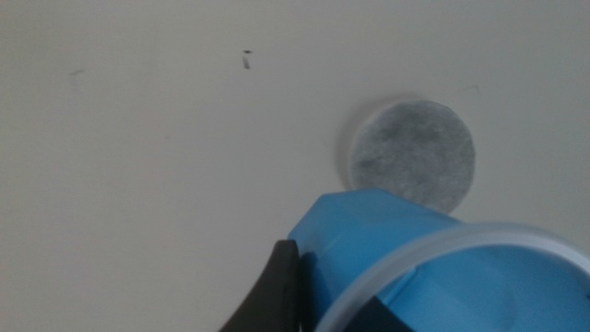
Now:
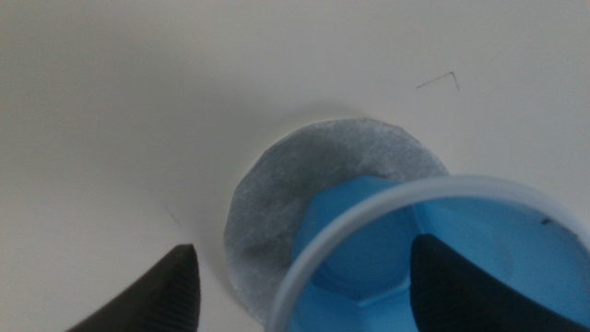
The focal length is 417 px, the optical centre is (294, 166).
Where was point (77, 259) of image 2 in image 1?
[276, 154]
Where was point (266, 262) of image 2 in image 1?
[370, 170]
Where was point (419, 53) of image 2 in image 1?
[460, 74]
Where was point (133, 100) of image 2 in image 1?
[316, 78]
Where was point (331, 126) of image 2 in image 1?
[412, 104]
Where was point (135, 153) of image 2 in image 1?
[313, 105]
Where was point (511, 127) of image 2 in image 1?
[505, 119]
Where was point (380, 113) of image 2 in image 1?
[437, 101]
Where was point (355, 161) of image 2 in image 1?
[422, 123]
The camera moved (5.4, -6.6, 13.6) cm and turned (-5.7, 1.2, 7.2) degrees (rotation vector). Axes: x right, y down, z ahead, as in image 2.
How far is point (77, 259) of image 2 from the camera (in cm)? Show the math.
Match in image 1: (276, 154)
Lens distortion: small
Corrected for the turn = (276, 154) rotated by (5.7, -1.2, -7.2) degrees = (263, 115)
Parallax in x = 263 − 77 = 186 px
Pixels from centre = 263 − 294 = -31 px
Depth = (focal length × move right − pixels from centre × move ahead) / parallax = (417 × 5.4 − (-31) × 13.6) / 186 = (2251.8 − (-421.6)) / 186 = 2673.4 / 186 = 14.4 cm
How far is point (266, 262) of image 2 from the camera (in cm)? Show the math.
Match in image 1: (370, 170)
Lens distortion: small
Corrected for the turn = (370, 170) rotated by (5.7, -1.2, -7.2) degrees = (359, 120)
Parallax in y = 120 − 262 = -142 px
Pixels from centre = 120 − 166 = -46 px
Depth = (focal length × move down − pixels from centre × move ahead) / parallax = (417 × (-6.6) − (-46) × 13.6) / (-142) = (-2752.2 − (-625.6)) / (-142) = -2126.6 / (-142) = 15.0 cm
